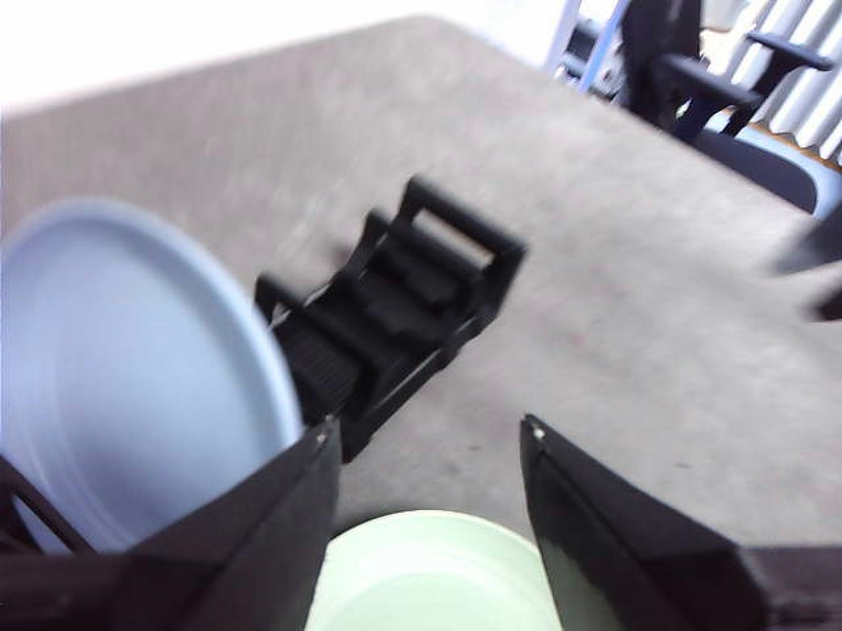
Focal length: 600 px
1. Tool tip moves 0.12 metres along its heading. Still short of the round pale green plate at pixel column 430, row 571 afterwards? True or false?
True
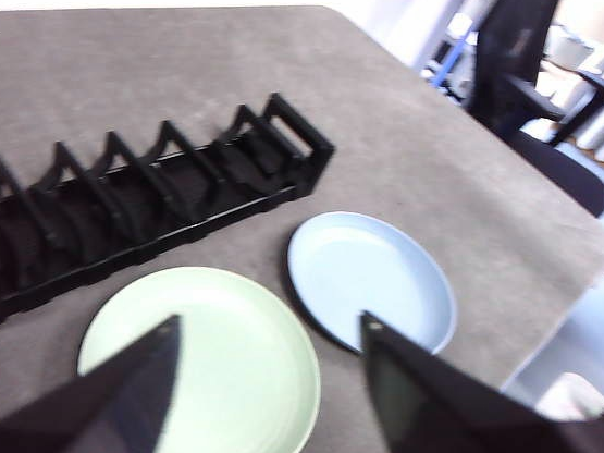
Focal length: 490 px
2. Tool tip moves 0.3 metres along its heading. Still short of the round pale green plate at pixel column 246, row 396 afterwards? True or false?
False
